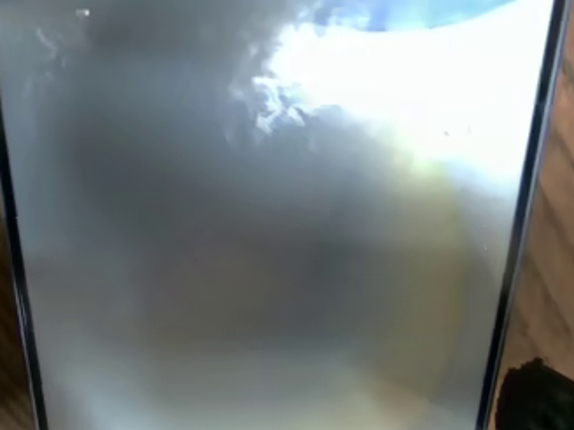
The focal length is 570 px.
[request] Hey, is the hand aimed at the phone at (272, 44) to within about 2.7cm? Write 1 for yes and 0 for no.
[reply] 0
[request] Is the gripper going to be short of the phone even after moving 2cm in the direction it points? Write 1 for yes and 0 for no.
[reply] 0
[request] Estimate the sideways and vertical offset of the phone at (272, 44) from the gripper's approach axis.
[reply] 1.0cm right, 5.6cm up
